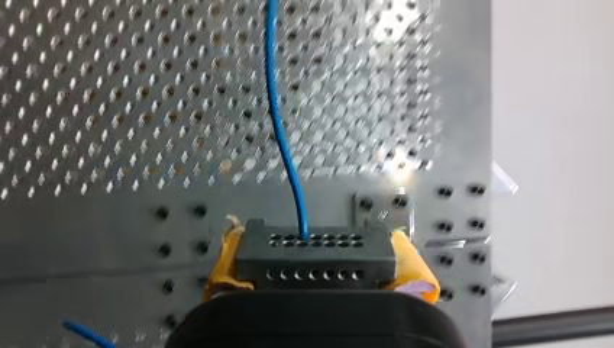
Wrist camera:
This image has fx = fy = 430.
Operator: The spot at pixel (506, 260) — depth? Measure in cm. Digits only.
Robot: 43.3
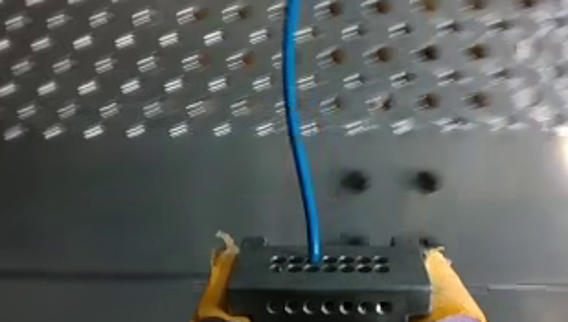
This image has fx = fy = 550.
Operator: The dark grey connector located at (333, 293) — depth? Measure in cm. Digits only.
Robot: 10.6
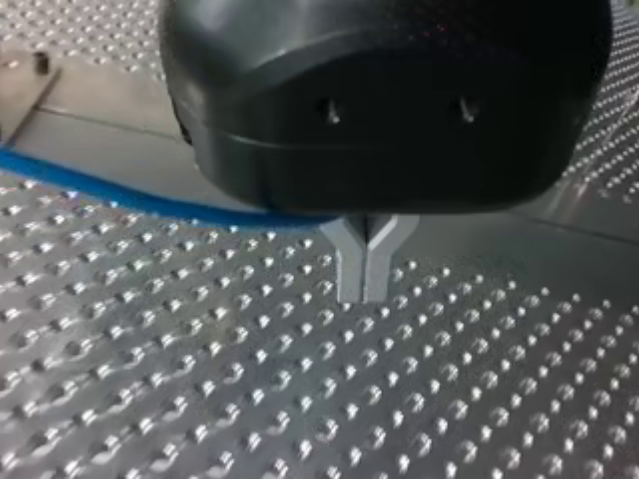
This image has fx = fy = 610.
Operator: The spot at pixel (6, 320) — depth? Measure in cm. Digits only.
Robot: 23.8
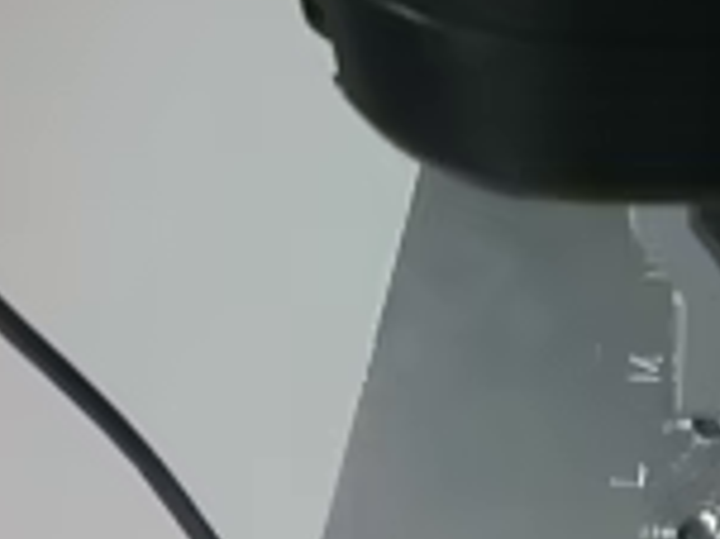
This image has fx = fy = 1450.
Operator: The spot at pixel (369, 460) — depth? Measure in cm. Digits only.
Robot: 24.6
